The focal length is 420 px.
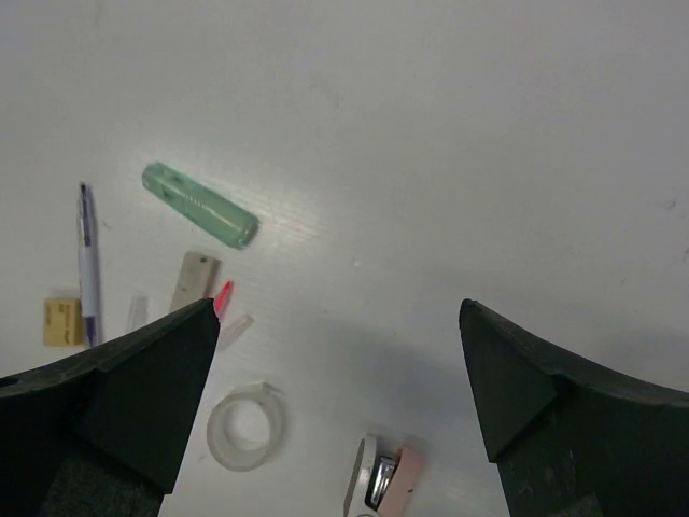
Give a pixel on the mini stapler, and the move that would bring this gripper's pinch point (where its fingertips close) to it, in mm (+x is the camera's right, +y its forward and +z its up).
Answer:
[382, 481], offset (25, 130, -132)

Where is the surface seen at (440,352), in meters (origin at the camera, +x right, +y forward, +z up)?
(0.062, 0.301, -0.069)

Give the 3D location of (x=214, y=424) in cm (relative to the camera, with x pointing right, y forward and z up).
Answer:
(-9.8, 29.6, -11.9)

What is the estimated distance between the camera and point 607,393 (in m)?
0.07

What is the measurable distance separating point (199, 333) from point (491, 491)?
10.52 inches

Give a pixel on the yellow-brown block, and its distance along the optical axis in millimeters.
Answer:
[62,322], 286 millimeters

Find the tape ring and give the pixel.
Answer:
(247, 427)

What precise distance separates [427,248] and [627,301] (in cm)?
15.1

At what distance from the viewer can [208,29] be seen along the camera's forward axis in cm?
30.0

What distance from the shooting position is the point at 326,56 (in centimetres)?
30.2

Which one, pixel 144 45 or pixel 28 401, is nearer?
pixel 28 401

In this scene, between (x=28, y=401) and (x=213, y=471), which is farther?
(x=213, y=471)

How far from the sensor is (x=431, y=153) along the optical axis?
0.992 ft

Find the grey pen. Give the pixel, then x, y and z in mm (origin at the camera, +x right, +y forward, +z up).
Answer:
(87, 274), at (-186, 293, -13)

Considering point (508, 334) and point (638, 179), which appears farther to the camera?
point (638, 179)

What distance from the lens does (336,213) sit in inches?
11.83

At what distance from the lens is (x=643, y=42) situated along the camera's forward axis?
0.31m

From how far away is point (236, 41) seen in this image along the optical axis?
0.985ft

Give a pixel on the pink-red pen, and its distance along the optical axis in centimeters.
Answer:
[224, 299], 29.7 centimeters

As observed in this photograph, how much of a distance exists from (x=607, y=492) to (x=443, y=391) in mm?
243

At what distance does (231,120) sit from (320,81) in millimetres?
69

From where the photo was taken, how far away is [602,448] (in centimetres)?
6.3
